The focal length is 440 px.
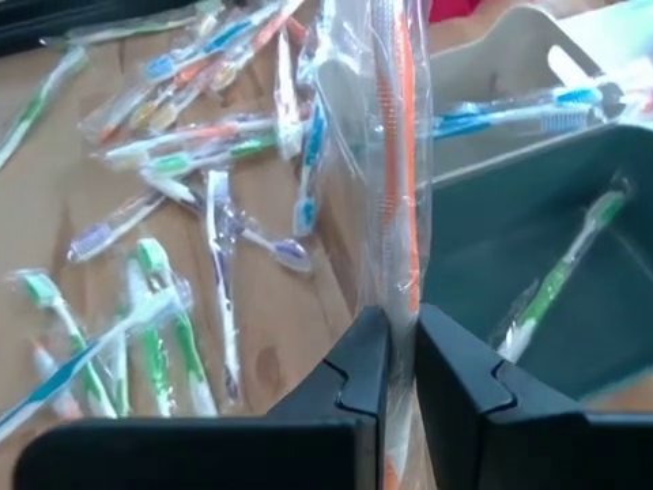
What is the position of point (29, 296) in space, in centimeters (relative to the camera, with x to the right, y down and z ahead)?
(-22.4, 3.8, 34.9)

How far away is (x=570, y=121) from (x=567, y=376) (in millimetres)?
168

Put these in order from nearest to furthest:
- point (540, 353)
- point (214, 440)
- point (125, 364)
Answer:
1. point (214, 440)
2. point (540, 353)
3. point (125, 364)

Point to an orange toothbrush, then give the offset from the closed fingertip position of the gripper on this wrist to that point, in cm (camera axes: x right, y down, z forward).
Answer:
[397,162], offset (-0.7, -3.3, -2.9)

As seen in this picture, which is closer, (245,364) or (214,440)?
(214,440)

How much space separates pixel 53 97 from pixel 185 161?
19.5 cm

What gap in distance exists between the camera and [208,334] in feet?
1.04

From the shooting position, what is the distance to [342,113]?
328 millimetres

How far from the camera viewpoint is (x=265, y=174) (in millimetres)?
382

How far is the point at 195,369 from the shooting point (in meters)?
0.30

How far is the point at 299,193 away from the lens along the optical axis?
1.196ft

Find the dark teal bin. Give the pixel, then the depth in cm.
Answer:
(626, 294), 28.9 cm

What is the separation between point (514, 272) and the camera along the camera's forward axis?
30.7 cm

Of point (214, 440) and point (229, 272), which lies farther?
point (229, 272)

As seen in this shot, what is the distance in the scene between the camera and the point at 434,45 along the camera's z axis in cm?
44.7

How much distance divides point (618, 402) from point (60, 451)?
0.32 metres

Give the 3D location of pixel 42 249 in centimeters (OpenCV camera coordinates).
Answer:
(-22.7, 0.4, 37.0)

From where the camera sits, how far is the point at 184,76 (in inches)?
17.42

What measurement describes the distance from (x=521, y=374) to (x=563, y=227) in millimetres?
295
